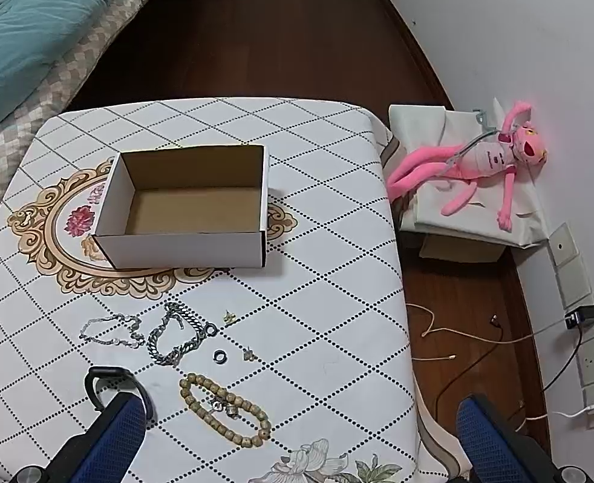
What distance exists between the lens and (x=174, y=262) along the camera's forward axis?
0.393 meters

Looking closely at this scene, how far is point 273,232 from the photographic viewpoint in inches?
17.23

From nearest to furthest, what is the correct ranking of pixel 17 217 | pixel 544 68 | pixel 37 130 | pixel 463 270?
pixel 17 217
pixel 37 130
pixel 544 68
pixel 463 270

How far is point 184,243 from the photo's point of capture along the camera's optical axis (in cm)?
36.3

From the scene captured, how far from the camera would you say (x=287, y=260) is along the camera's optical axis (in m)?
0.418

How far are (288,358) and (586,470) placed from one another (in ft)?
2.356

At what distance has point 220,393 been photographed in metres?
0.327

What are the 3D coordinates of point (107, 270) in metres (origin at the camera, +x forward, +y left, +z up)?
(0.396, 0.221, -0.029)

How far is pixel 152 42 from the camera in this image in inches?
59.31

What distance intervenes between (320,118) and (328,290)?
28.7 cm

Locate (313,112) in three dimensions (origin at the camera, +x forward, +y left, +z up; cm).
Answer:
(56.2, -2.5, 20.2)

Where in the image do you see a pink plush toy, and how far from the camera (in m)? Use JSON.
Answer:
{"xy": [483, 163], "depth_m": 0.816}

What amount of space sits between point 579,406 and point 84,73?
1313 mm

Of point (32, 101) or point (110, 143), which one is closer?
point (110, 143)

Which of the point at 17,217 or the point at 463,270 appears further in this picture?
the point at 463,270

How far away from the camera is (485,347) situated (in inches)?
32.64

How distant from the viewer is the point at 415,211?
78.8 centimetres

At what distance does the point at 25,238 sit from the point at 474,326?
964mm
